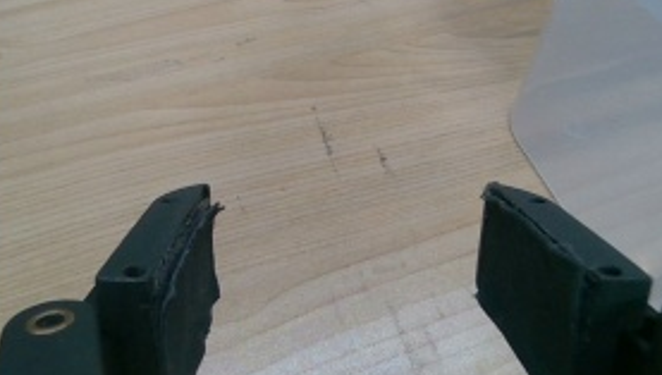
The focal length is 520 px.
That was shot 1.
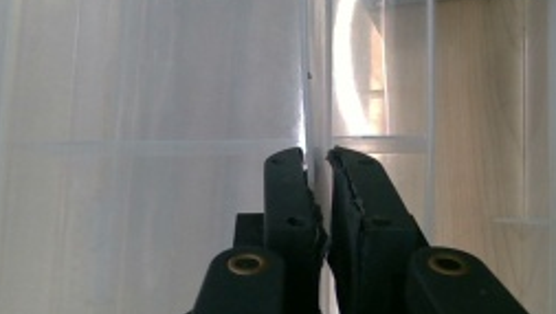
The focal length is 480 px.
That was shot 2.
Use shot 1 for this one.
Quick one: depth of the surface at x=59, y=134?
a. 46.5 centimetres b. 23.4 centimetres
b
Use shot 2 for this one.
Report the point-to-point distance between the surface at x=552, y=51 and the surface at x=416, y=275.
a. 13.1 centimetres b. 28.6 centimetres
a
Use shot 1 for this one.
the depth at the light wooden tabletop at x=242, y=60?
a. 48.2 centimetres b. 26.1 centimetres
b
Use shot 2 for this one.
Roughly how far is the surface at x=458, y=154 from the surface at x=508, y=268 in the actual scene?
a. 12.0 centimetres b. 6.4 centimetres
b
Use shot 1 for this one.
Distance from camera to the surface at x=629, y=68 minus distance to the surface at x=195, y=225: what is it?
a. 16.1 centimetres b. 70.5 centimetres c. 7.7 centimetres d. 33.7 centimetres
c
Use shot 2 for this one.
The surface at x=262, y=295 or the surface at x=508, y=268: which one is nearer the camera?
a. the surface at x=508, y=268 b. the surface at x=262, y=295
b
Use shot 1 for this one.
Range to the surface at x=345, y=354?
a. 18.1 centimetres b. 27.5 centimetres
a
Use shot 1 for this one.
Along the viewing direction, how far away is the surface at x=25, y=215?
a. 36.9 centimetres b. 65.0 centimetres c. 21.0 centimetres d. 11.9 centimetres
c
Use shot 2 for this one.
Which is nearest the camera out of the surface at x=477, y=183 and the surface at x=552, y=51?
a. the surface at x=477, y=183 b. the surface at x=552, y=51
b
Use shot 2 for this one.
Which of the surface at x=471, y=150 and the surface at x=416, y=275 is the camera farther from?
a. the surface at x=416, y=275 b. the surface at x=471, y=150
b
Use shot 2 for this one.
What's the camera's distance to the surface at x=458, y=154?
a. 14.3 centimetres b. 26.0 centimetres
b
